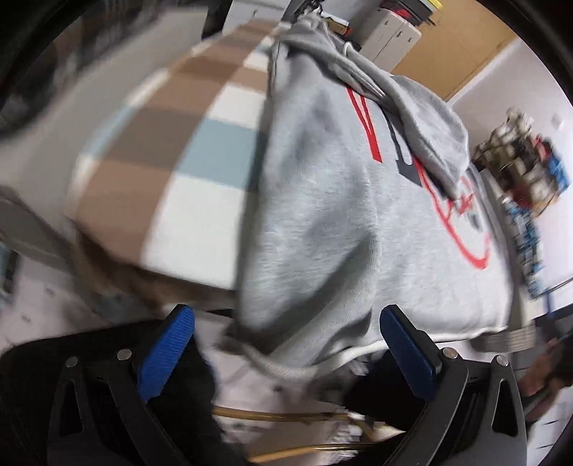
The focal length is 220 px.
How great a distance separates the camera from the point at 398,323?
0.089 meters

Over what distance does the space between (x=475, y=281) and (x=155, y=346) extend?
29.3cm

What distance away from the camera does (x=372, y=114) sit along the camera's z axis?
21.6cm

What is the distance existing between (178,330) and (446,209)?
0.927ft

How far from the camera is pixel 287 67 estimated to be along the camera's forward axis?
18.6cm

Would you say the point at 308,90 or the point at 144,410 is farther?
the point at 308,90

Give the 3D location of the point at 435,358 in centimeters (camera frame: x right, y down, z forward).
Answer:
(5.7, 4.4, 6.3)

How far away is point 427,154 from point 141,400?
31.9cm

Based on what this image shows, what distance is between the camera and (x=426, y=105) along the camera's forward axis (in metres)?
0.270

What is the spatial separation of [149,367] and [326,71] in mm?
334

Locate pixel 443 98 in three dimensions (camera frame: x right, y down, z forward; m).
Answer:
(1.493, -1.404, 1.338)

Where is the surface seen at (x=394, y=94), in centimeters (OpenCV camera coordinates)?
(14.6, -20.4, 22.0)

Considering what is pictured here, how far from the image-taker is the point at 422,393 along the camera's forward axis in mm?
59

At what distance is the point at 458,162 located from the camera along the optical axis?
238mm

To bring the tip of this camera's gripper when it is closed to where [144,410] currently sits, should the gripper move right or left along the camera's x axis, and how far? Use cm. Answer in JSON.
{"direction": "left", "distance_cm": 4.1}

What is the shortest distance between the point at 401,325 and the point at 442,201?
207 millimetres

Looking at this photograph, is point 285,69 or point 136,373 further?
point 285,69

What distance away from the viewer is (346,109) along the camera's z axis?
0.621ft

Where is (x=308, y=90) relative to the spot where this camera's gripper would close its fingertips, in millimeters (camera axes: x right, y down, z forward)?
(20, -179, 36)

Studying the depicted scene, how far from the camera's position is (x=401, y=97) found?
0.713 ft

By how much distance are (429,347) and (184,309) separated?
0.115 metres

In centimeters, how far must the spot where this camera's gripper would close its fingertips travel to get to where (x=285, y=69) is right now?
23.1

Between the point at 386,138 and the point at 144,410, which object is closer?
the point at 144,410

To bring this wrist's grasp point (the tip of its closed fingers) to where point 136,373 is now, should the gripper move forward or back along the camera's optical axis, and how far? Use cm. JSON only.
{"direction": "back", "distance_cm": 7.7}

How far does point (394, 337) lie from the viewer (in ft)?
0.295
